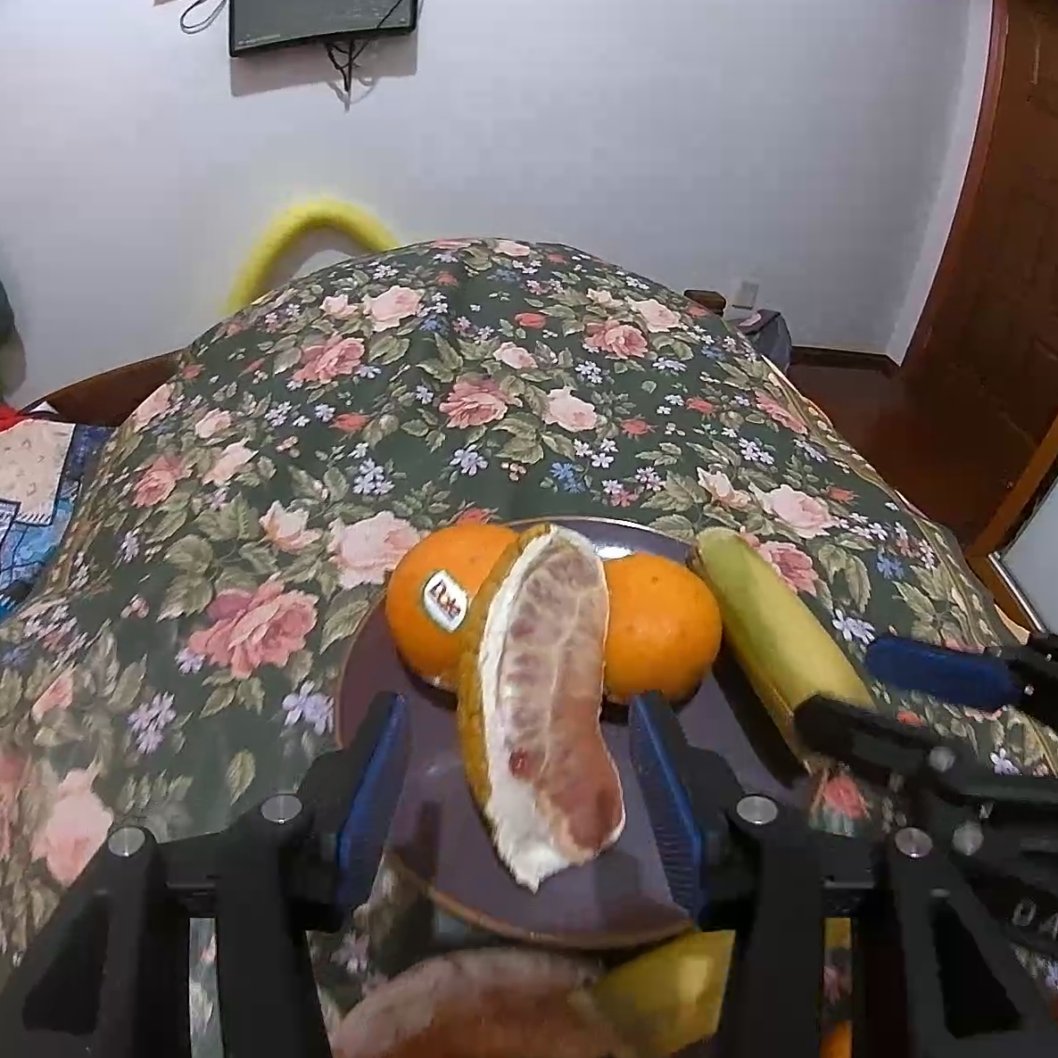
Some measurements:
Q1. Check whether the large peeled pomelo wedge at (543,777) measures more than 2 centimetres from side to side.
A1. Yes.

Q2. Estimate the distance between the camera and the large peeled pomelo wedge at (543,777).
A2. 15.4 centimetres.

